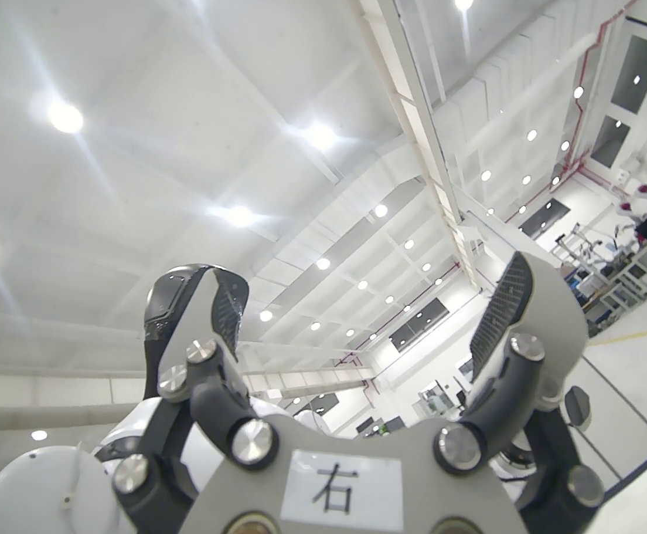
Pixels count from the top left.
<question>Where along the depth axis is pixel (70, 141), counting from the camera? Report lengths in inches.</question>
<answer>90.3 in</answer>
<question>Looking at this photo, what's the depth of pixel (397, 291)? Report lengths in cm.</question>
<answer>653.1 cm</answer>
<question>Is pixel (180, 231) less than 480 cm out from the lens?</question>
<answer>Yes</answer>
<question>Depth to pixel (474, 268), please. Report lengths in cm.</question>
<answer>581.5 cm</answer>
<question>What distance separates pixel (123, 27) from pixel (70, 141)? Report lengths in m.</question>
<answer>1.026 m</answer>
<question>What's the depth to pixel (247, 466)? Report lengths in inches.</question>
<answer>2.2 in</answer>
